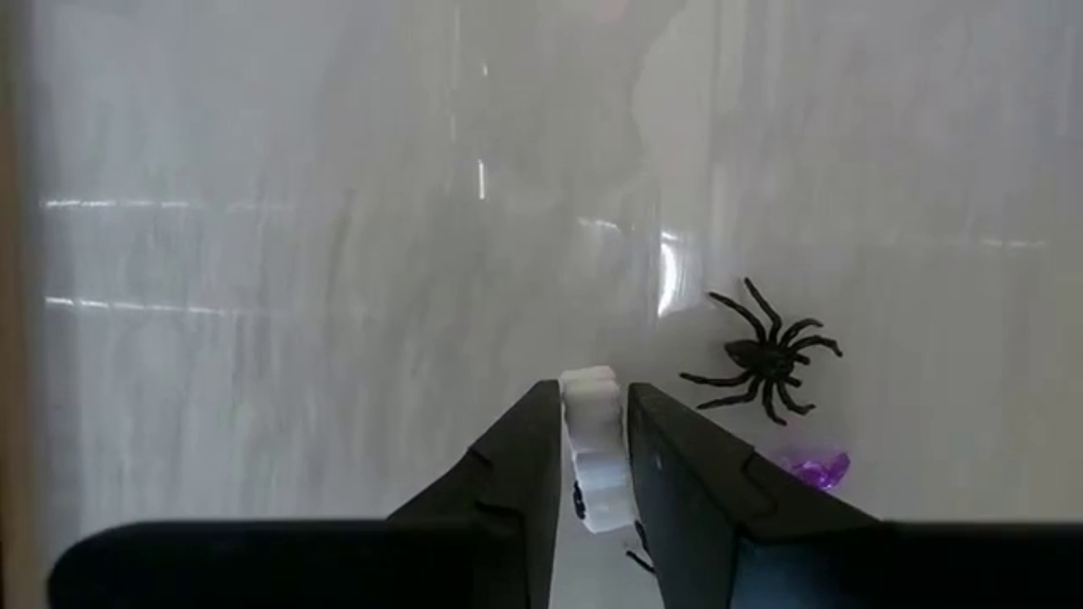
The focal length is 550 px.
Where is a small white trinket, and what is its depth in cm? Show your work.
Location: (593, 449)
Endpoints: (587, 367), (608, 531)
Span in pixels = √((608 − 587)² + (531 − 367)²) = 165 px
Real span ≈ 3.6 cm
Distance from the camera = focal length × real span / span in pixels = 550 × 3.6 / 165 = 12.0 cm
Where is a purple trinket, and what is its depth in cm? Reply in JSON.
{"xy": [819, 467], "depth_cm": 12.2}
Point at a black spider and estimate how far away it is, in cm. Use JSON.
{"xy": [765, 356], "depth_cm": 11.9}
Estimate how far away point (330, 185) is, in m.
0.112
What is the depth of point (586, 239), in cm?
11.6
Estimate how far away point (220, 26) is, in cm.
10.9
